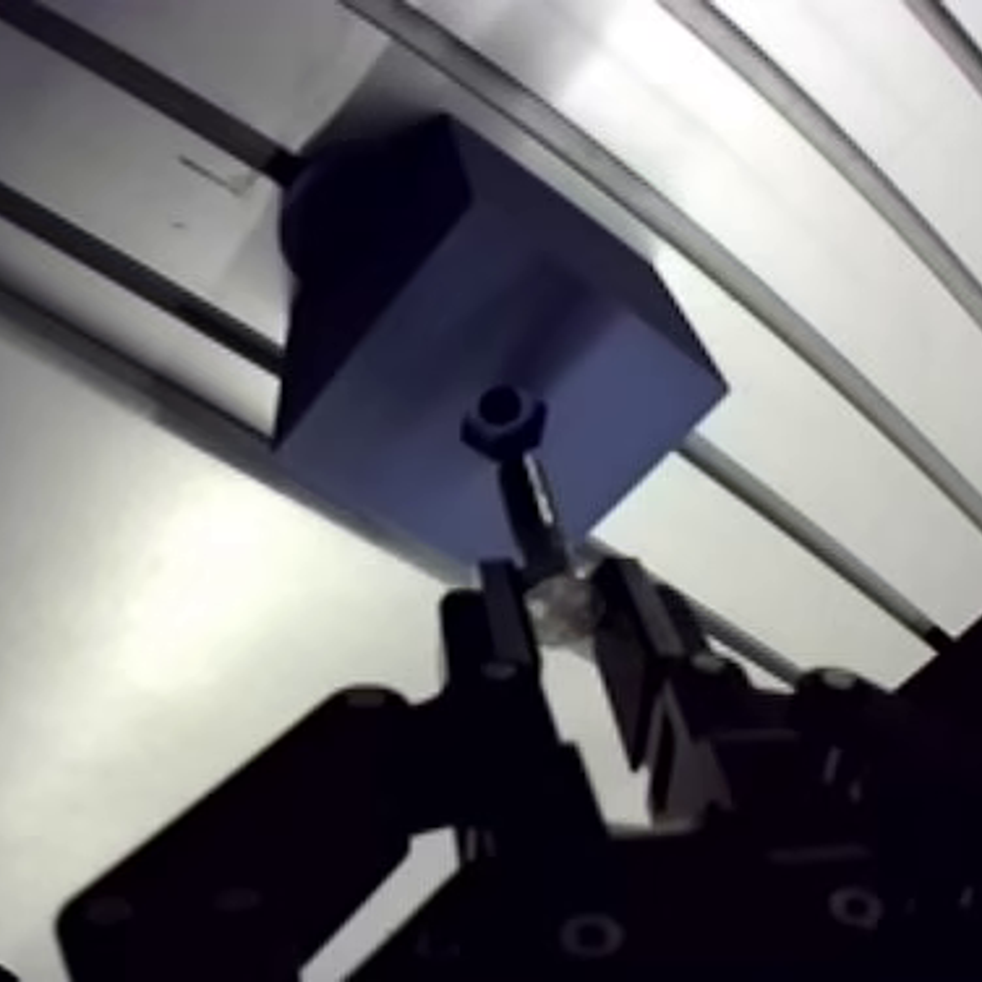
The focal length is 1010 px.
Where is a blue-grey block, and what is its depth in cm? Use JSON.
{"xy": [468, 288], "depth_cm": 20.0}
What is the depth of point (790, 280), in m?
0.273
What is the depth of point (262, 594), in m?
0.326
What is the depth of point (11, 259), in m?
0.267
